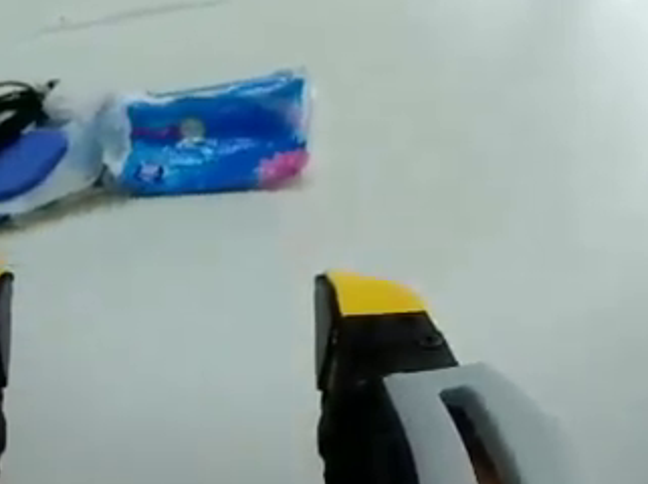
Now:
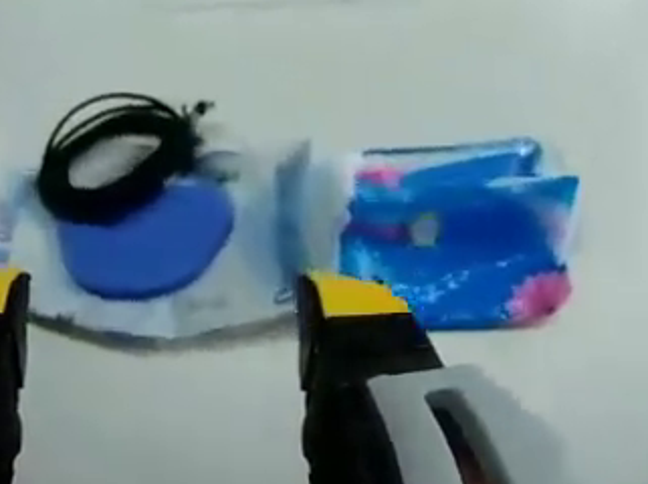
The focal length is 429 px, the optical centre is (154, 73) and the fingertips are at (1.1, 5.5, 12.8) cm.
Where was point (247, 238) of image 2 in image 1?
[74, 155]
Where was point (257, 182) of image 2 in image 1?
[82, 123]
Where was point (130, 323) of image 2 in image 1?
out of view
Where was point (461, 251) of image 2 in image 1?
[222, 141]
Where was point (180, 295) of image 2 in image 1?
[30, 192]
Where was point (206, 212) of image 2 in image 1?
[49, 145]
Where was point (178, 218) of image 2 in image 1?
[31, 151]
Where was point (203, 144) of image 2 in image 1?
[51, 107]
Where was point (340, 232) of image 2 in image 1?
[128, 138]
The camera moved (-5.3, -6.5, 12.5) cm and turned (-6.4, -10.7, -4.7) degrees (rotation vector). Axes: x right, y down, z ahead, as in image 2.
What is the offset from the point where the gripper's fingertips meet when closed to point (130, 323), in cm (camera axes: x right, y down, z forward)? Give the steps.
In image 1: out of view, so can't triangulate
Estimated depth ≈ 18.8 cm
Right of the camera ≈ -1.2 cm
Down from the camera ≈ 12.5 cm
From the fingertips = (right, down, depth) − fingertips = (-1.2, 12.5, 18.8) − (1.1, 5.5, 12.8) = (-2.3, 7.0, 6.0) cm
Between the fingers? no
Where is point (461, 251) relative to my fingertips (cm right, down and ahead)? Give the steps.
In image 1: (222, 141)
Lens distortion: too large to triangulate
Estimated depth ≈ 15.6 cm
Right of the camera ≈ 15.0 cm
Down from the camera ≈ 8.7 cm
From the fingertips = (right, down, depth) − fingertips = (15.0, 8.7, 15.6) − (1.1, 5.5, 12.8) = (13.9, 3.2, 2.8) cm
Between the fingers? no
